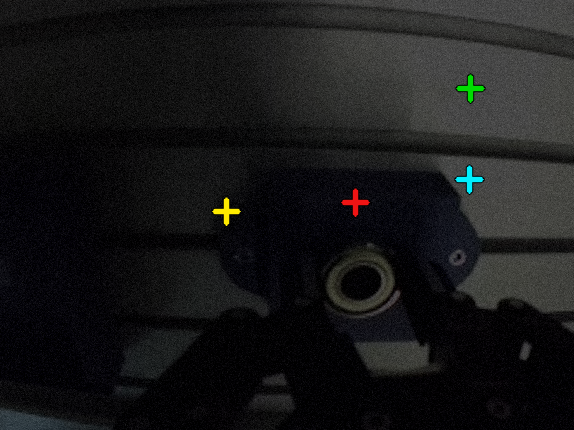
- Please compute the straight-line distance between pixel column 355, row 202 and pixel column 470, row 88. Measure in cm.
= 6.9
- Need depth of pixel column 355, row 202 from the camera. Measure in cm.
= 17.7
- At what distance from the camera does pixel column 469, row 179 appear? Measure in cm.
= 19.6
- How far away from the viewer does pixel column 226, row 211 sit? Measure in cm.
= 20.3
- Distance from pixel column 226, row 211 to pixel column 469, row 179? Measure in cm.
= 10.9
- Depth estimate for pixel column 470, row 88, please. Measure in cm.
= 17.6
